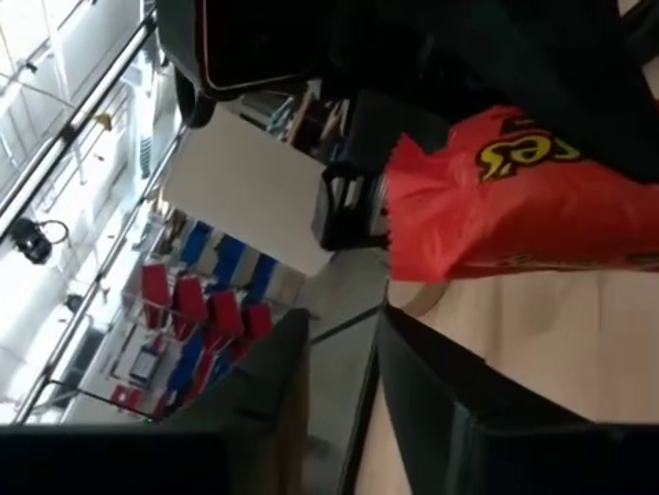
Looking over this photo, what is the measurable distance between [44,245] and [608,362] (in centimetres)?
452.1

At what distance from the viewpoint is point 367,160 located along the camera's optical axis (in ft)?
0.49

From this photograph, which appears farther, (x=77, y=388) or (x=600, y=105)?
(x=77, y=388)

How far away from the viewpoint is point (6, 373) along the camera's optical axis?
159.94 inches

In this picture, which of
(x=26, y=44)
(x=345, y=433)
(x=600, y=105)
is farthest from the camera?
(x=26, y=44)

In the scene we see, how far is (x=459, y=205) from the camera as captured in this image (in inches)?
3.27

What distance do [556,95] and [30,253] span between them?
4.57 metres

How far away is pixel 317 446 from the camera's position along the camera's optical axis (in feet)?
9.39

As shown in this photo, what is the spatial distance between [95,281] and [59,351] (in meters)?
0.79

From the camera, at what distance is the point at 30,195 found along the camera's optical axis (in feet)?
8.46

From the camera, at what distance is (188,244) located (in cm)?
475.2

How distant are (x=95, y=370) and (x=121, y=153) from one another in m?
2.35

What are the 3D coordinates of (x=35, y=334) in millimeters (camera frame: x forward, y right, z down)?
(4324, -3029, 897)

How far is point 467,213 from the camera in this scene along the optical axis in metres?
0.08

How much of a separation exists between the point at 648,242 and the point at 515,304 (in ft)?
1.47

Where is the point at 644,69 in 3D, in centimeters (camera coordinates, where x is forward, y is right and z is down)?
(46.8, 31.5, -17.8)

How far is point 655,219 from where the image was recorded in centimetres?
7.7

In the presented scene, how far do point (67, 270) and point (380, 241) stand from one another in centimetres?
516.9

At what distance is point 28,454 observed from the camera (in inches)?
1.32

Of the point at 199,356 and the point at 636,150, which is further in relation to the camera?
the point at 199,356

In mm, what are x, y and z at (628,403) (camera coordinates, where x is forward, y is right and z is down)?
(335, 216, 113)

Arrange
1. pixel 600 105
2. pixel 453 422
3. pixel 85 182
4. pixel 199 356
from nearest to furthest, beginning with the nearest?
pixel 453 422 → pixel 600 105 → pixel 199 356 → pixel 85 182

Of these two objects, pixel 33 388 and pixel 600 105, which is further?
pixel 33 388
